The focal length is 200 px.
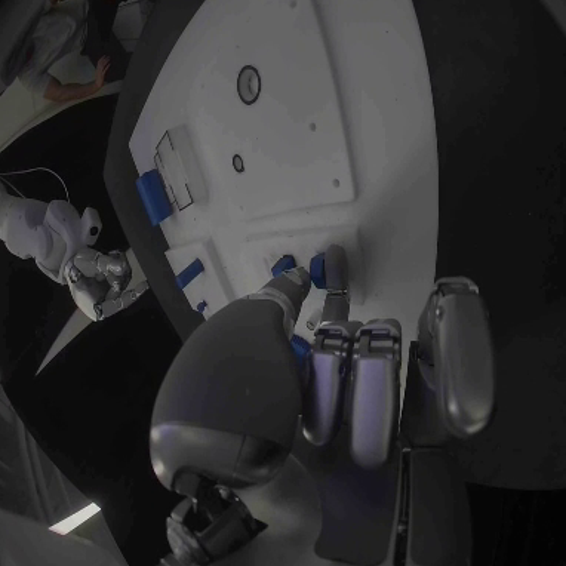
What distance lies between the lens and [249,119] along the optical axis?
0.127 m

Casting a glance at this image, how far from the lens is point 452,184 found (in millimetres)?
84

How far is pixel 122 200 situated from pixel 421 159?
0.607 meters

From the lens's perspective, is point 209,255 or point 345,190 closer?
point 345,190

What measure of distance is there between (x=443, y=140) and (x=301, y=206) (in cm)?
9.6

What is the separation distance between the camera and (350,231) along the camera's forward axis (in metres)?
0.127

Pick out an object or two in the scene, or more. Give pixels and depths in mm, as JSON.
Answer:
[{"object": "small blue peg", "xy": [319, 268], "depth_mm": 133}]

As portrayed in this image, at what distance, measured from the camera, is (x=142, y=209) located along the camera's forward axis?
353 mm

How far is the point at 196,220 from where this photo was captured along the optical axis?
24.3 centimetres

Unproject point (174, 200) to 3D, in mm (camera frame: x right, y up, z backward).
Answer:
(-135, 83, -226)

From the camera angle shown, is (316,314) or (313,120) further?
(316,314)

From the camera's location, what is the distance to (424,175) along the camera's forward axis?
0.090m

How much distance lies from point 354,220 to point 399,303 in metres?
0.060

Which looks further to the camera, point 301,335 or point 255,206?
point 301,335

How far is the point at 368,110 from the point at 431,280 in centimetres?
9.4

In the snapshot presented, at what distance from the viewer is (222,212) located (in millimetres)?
206

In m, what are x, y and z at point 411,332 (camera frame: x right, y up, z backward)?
(0.102, -0.031, -0.140)

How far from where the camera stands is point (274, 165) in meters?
0.134
